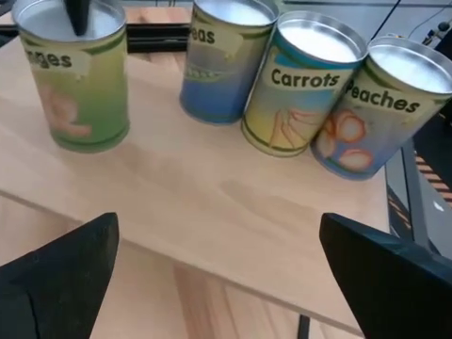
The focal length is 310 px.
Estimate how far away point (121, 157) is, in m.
0.250
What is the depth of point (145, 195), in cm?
23.2
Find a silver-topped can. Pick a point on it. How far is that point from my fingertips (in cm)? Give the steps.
Where the fingertips would meet: at (225, 223), depth ≈ 10.9 cm
Silver-topped can: at (232, 23), depth ≈ 20.9 cm
Ahead = object depth - fingertip depth = 20.9 - 10.9 = 10.0 cm
Right of the fingertips ≈ 1.5 cm
Down from the fingertips ≈ -12.1 cm
Distance = √(ahead² + right² + down²) = √(10.0² + 1.5² + (-12.1)²) = 15.8 cm
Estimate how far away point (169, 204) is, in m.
0.230
